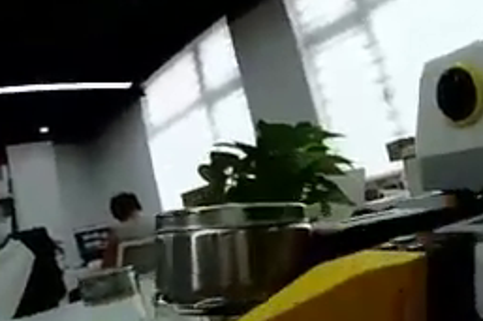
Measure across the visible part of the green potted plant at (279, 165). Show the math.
Physical size ~ 36.1 cm
Edge pixels: (208, 159), (343, 171)
Size in the image = sqrt((343 - 208)**2 + (171 - 159)**2) = 136 px
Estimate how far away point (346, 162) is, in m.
0.978
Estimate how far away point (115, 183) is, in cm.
515.3
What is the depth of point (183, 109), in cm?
391.3
